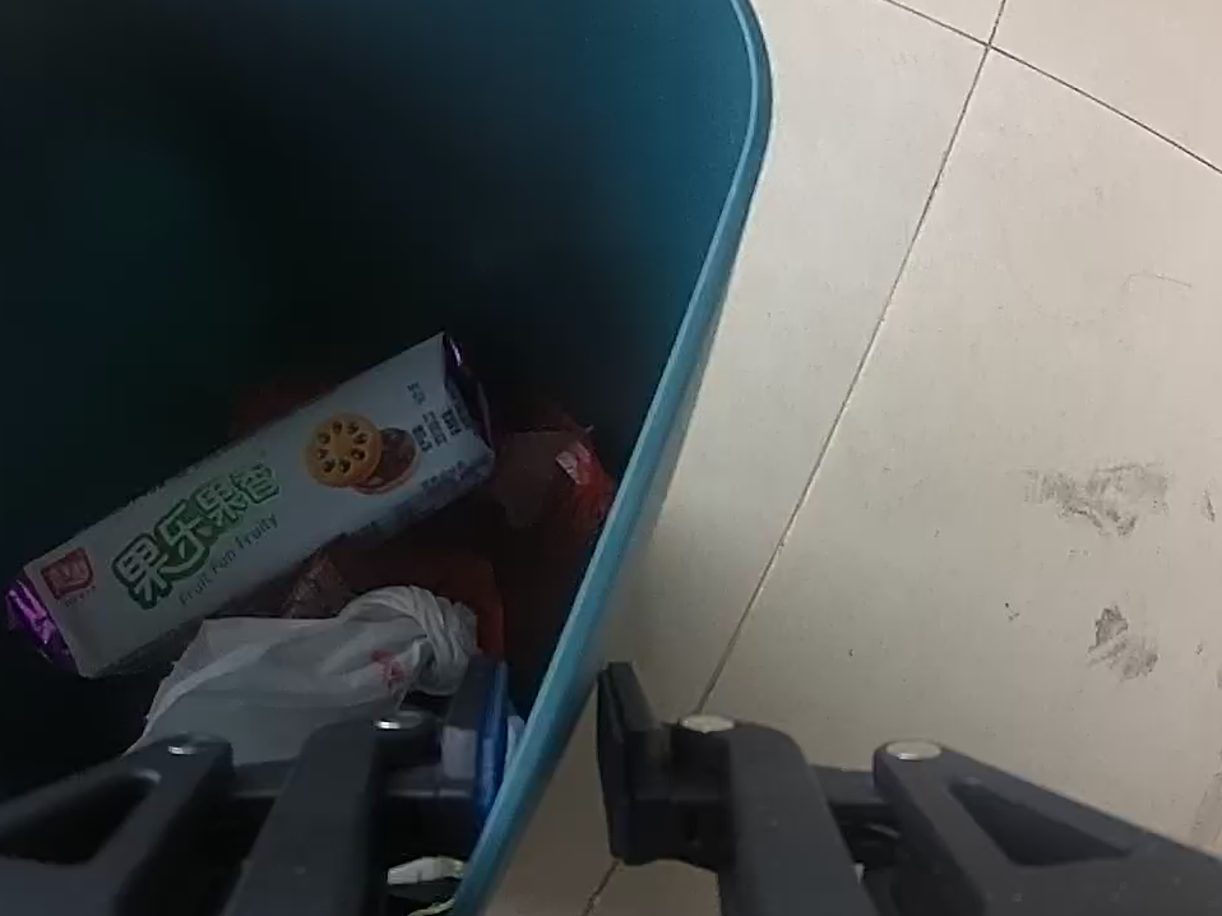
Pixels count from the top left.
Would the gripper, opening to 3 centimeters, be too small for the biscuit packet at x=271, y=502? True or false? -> true
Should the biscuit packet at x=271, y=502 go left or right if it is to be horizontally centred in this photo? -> right
